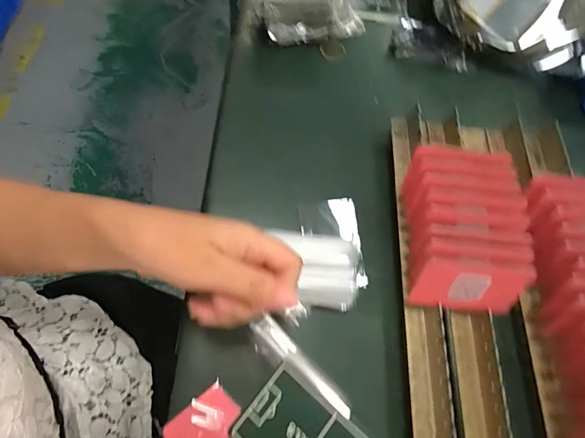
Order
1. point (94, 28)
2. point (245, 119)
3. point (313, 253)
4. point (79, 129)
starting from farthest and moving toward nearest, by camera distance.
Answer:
point (94, 28)
point (79, 129)
point (245, 119)
point (313, 253)

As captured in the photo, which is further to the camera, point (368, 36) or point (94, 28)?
point (94, 28)

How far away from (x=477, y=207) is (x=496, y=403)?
153mm

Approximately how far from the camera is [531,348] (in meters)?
0.338

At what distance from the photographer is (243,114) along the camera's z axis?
0.418 meters

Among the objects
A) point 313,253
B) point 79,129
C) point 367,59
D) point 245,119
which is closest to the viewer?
point 313,253

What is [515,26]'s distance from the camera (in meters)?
0.439

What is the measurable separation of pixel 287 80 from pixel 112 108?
1.049 m

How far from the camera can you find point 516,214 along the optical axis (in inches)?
12.25

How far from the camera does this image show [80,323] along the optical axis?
39.6 centimetres

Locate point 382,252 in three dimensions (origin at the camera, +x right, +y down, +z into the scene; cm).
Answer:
(8.8, 3.3, 36.6)

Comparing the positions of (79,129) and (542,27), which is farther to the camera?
(79,129)

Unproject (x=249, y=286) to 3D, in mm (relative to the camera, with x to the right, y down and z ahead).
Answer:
(-28, 42, 228)

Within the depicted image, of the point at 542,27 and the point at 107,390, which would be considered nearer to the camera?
the point at 107,390

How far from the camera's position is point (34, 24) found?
1292 millimetres

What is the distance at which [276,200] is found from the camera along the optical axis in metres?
0.389

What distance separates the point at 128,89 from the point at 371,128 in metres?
1.118

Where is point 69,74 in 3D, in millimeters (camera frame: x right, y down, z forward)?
(-863, -560, 1328)

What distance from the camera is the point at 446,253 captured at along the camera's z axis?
0.953 feet

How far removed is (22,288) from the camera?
1.311ft

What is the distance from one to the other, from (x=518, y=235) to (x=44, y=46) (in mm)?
1711

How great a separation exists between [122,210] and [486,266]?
274 mm

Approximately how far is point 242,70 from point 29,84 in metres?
1.310
